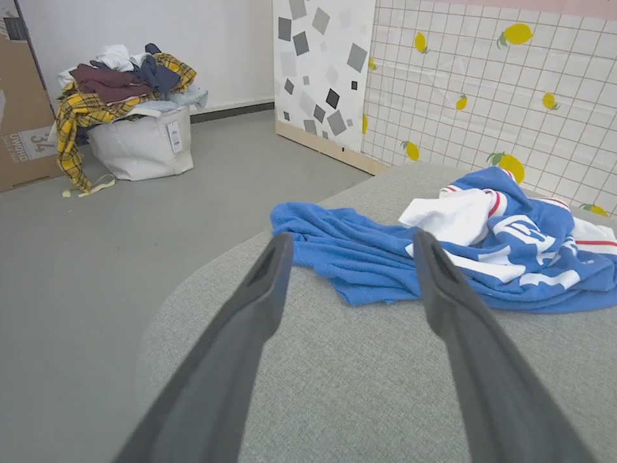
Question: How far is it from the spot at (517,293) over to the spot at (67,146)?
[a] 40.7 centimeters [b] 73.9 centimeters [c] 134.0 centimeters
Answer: c

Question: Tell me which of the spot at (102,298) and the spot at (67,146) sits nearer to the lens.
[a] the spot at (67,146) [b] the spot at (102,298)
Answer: b

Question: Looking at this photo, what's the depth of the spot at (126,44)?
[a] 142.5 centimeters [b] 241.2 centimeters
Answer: a

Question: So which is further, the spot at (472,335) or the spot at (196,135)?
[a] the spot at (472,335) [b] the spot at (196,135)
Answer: b

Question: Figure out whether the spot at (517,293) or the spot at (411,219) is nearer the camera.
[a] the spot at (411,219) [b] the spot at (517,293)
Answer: b

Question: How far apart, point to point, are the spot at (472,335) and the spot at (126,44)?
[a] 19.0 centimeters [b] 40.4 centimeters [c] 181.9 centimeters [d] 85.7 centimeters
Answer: c

